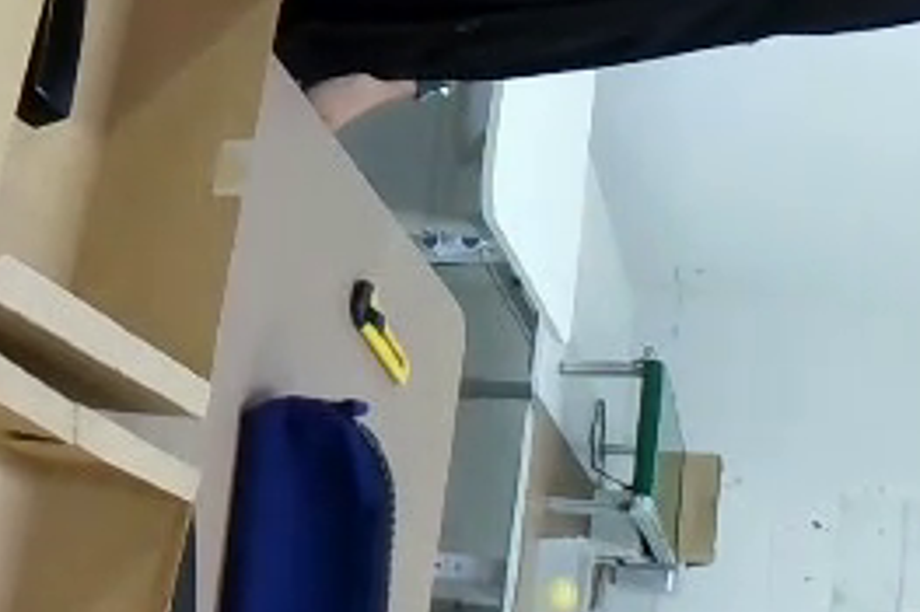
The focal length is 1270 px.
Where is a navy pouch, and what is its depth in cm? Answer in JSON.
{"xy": [316, 498], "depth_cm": 82.6}
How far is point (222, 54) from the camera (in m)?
0.608
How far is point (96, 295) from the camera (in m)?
0.588
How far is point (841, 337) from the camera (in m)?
4.067
